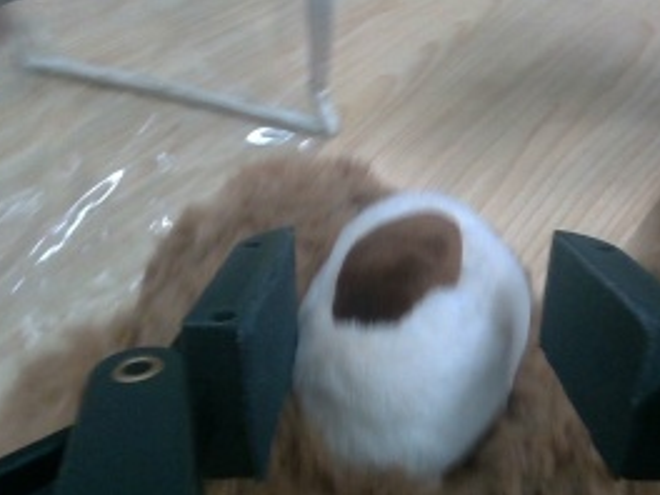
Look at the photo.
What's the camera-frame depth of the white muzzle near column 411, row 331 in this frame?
The white muzzle near column 411, row 331 sits about 99 millimeters away.
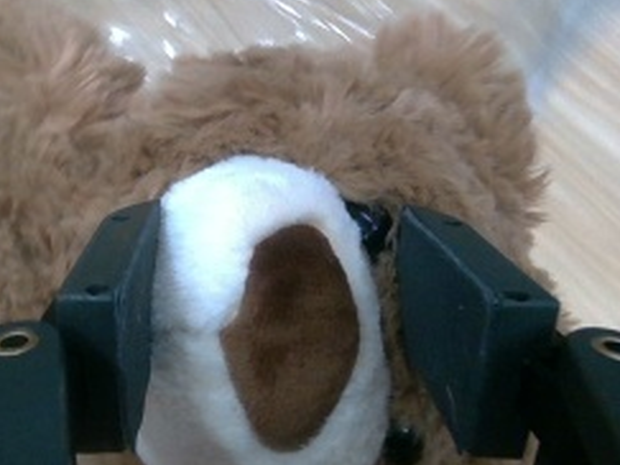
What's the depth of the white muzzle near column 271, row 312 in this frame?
The white muzzle near column 271, row 312 sits about 93 millimeters away.
